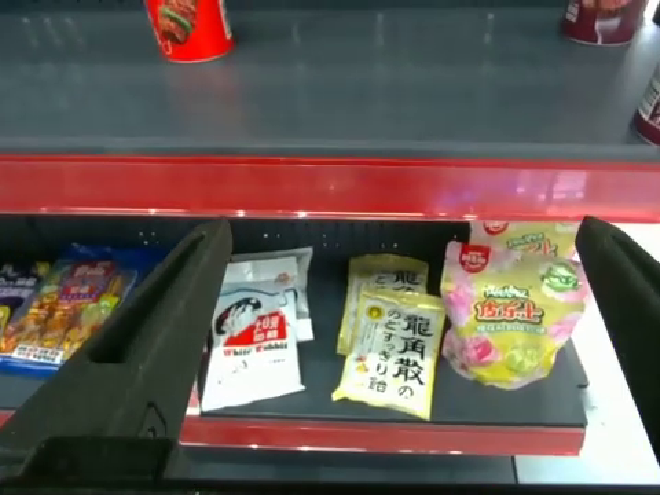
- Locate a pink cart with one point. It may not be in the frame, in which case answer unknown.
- unknown
